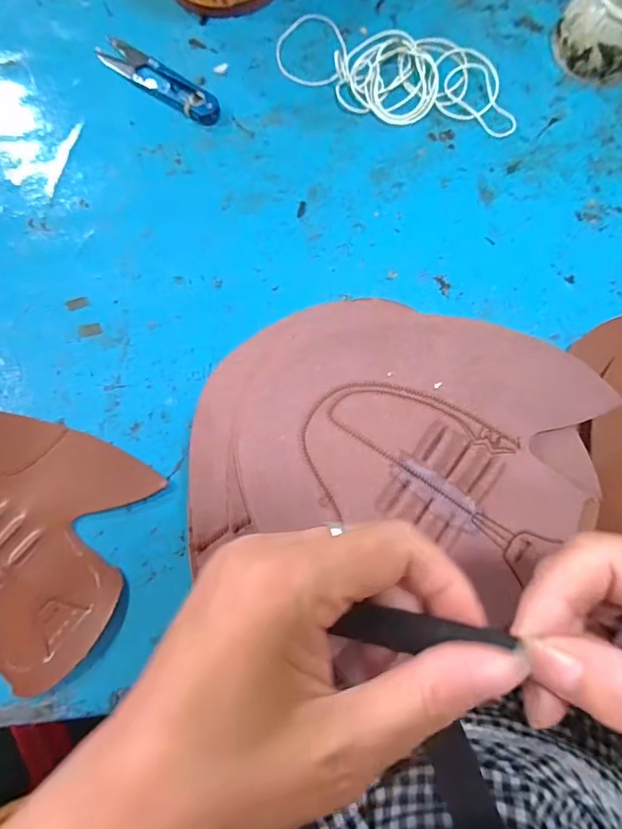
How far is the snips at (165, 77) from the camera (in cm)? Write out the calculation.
Endpoints: (96, 50), (216, 123)
Actual size ≈ 10.0 cm
Size in the image = √((216 - 96)² + (123 - 50)²) = 140 px
Focal length ≈ 470 px
Distance = focal length · actual size / size in the image = 470 · 10.0 / 140 = 33.6 cm
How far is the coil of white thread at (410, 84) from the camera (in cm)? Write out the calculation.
Endpoints: (277, 66), (507, 111)
Actual size ≈ 16.6 cm
Size in the image = √((507 - 277)² + (111 - 66)²) = 234 px
Distance = focal length · actual size / size in the image = 470 · 16.6 / 234 = 33.3 cm
